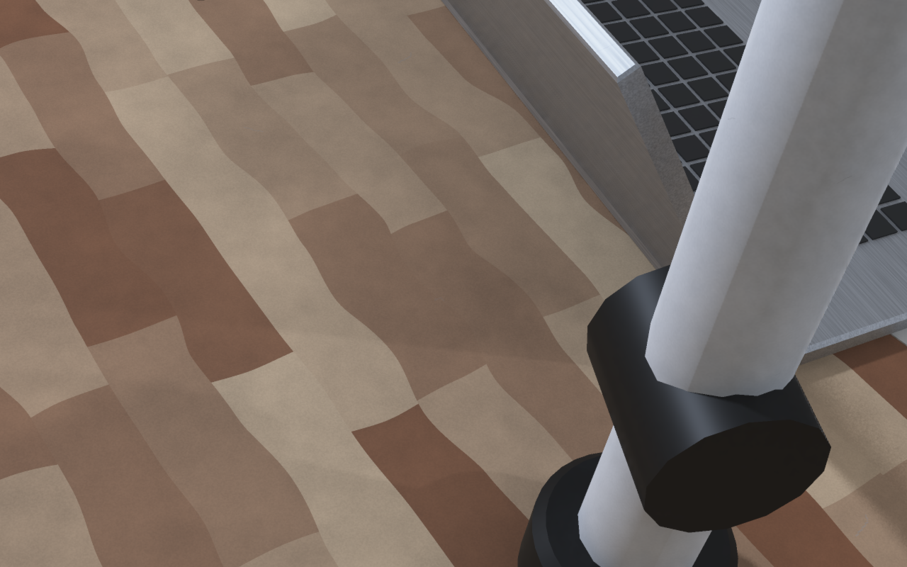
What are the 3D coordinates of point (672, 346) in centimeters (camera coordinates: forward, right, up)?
(34.0, 6.0, -1.7)

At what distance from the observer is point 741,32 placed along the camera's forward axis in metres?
0.695

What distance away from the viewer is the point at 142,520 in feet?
1.443

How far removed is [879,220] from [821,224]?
32.7 centimetres

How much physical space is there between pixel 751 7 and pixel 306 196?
1.001 feet

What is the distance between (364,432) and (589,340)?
5.03 inches

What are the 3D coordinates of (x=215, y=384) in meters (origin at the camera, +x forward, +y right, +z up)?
(0.486, -0.094, -0.040)

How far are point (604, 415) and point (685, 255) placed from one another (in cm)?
19.0

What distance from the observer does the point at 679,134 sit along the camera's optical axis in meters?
0.621

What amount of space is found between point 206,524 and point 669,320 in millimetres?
195

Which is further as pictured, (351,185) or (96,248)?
(351,185)

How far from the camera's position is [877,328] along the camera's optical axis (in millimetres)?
549

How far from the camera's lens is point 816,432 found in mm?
343

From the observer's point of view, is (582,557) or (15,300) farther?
(15,300)

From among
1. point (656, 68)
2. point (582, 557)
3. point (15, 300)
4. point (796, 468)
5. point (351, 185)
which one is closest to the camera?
point (796, 468)

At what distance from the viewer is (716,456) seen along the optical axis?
34.1cm

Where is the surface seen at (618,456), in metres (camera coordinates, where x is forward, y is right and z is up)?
(0.384, 0.051, -0.053)

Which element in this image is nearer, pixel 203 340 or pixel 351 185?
pixel 203 340

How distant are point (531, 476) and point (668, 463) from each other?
14.4 centimetres

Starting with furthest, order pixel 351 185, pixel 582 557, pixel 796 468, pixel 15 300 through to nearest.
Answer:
pixel 351 185 → pixel 15 300 → pixel 582 557 → pixel 796 468

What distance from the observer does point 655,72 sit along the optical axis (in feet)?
2.145

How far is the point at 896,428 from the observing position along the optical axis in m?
0.524

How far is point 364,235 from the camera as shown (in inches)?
21.89
